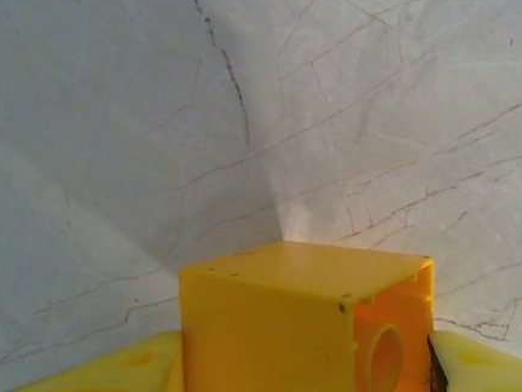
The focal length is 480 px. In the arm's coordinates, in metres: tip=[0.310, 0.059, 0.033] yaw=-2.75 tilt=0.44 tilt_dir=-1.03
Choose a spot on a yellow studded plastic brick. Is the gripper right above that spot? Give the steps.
Yellow studded plastic brick: pixel (305, 335)
Spot straight below the gripper: (305, 359)
Error right in the image ≈ 0.001 m
Error up in the image ≈ 0.011 m
Image right, in the arm's axes = (cos(yaw), sin(yaw)) = (cos(-2.75), sin(-2.75)) = (-0.924, -0.382)
Image up, in the arm's axes = (-sin(yaw), cos(yaw)) = (0.382, -0.924)
Move = error right · image right + error up · image up = 0.001 · (-0.924, -0.382) + 0.011 · (0.382, -0.924) = (0.003, -0.011) m
Goal = tip + move = (0.310, 0.059) + (0.003, -0.011) = (0.313, 0.048) m
Length of the move = √(0.003² + (-0.011)²) = 0.011 m
Lined up (within 0.02 m)? 0.011 < 0.02, so yes
